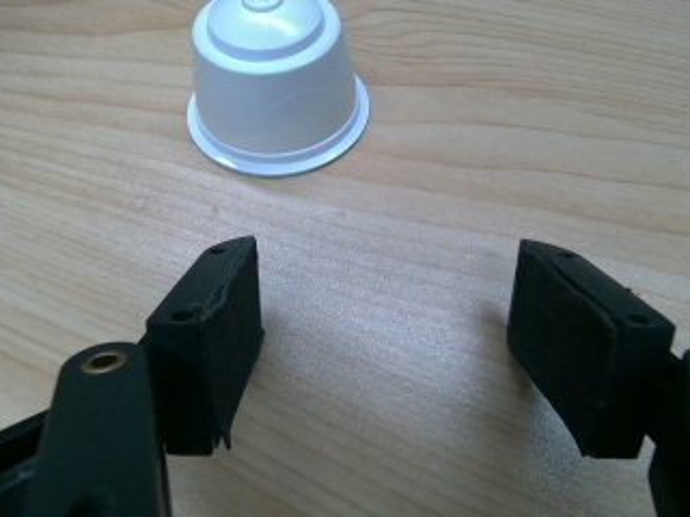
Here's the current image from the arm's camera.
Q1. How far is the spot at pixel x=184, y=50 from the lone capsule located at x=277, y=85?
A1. 2.5 inches.

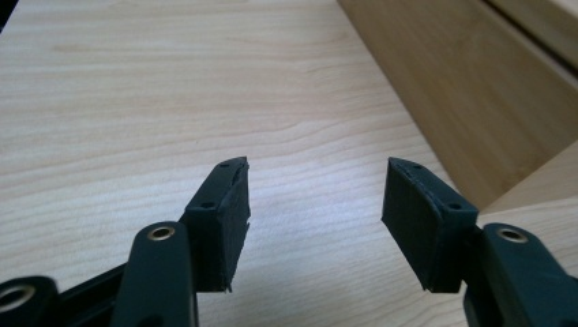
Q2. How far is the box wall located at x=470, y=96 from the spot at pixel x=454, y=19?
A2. 1.6 inches.

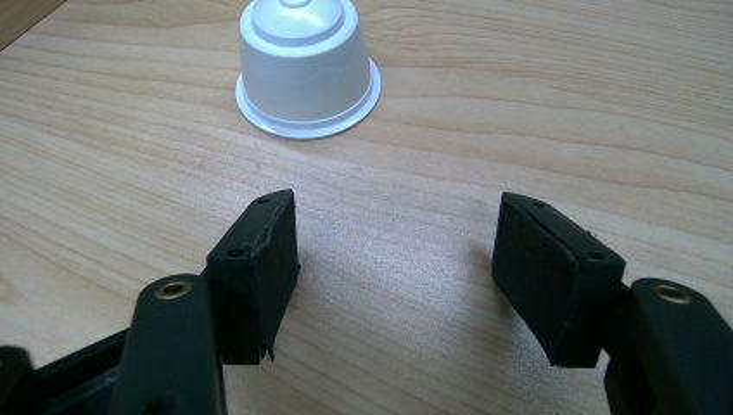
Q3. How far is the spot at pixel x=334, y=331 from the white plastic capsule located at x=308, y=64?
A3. 3.0 inches.

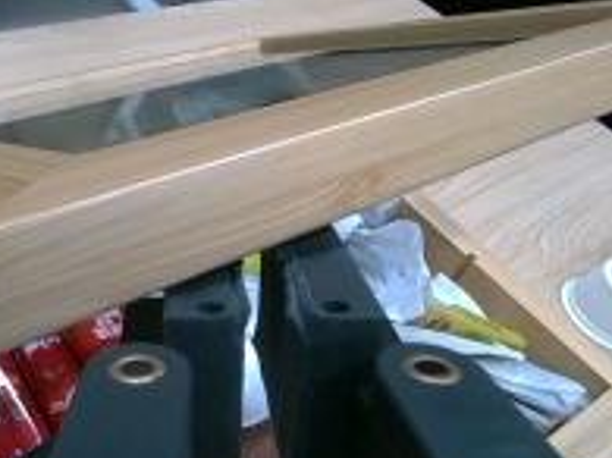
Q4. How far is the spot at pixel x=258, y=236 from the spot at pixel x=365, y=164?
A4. 0.8 inches.

